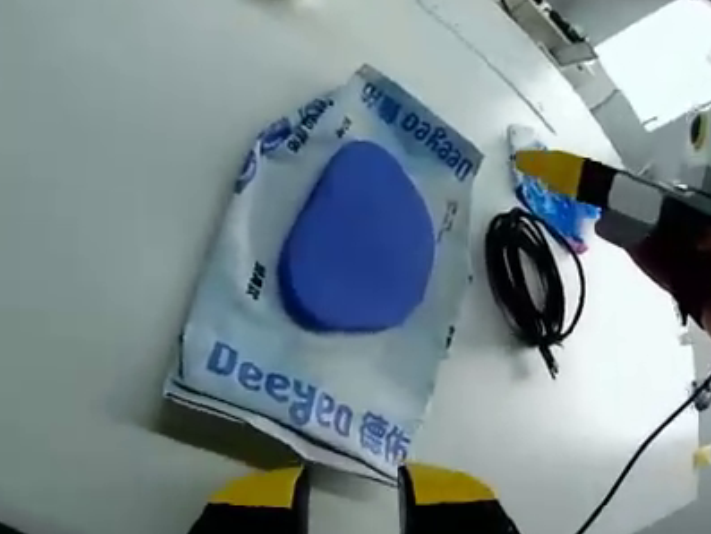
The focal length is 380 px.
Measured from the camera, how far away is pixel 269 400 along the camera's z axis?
0.362 feet

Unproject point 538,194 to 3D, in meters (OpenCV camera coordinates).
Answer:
(0.179, -0.074, 0.337)

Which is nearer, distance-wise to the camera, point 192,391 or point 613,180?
point 192,391

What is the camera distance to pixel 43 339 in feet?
0.301

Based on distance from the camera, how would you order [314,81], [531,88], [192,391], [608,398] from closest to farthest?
[192,391], [314,81], [608,398], [531,88]

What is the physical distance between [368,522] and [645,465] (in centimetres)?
51.3

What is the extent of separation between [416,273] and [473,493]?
118 millimetres

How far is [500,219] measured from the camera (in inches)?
10.59

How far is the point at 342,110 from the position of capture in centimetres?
19.8

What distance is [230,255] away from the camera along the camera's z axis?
13.5 centimetres

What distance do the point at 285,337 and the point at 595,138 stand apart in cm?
101.0

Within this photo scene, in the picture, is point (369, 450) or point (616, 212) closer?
point (369, 450)

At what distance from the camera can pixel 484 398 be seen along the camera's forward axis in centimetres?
20.0

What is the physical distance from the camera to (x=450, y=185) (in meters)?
0.232

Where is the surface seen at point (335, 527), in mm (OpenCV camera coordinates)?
(-8, 104, 125)

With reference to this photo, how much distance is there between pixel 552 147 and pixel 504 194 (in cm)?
24.9

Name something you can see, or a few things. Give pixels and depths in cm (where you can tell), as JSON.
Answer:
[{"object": "small blue tissue packet", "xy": [554, 208], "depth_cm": 35.0}, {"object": "coiled black cable", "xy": [534, 278]}, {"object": "thin cord", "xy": [645, 445]}, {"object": "large white-and-blue Deeyeo tissue pack", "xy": [353, 260], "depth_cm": 16.6}]

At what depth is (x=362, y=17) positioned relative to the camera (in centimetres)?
28.7
